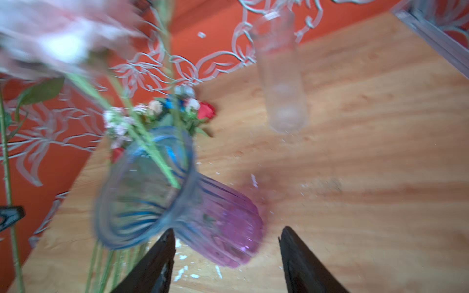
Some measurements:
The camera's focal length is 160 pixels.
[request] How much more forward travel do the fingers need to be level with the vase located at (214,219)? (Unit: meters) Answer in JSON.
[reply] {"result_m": 0.065}
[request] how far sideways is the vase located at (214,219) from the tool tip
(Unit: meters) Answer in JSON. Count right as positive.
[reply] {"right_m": -0.015}
